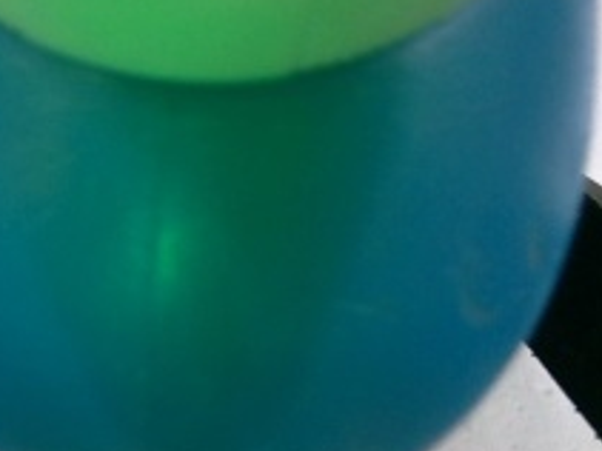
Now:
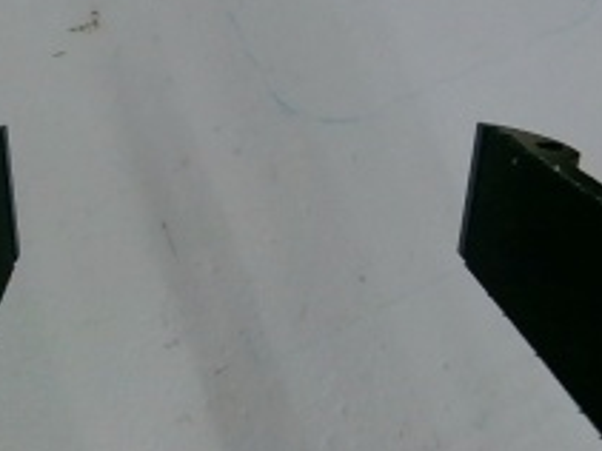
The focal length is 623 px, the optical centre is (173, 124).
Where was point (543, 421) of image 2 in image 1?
out of view
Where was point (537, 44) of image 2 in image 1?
out of view
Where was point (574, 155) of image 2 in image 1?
on the gripper
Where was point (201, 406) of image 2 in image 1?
out of view
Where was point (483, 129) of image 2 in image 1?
on the gripper
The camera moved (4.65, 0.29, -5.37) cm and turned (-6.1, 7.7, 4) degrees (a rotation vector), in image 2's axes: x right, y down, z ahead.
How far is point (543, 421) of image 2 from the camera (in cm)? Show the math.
Same point in image 1: out of view, so can't triangulate
Estimated depth ≈ 23.7 cm
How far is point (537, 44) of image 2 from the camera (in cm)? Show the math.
Same point in image 1: out of view, so can't triangulate
Estimated depth ≈ 27.7 cm
